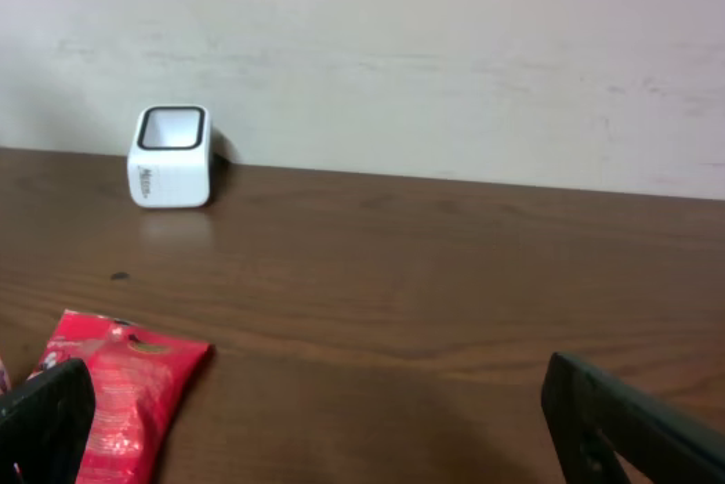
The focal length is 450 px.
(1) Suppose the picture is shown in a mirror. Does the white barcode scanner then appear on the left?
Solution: No.
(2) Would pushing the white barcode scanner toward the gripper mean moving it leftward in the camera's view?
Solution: No.
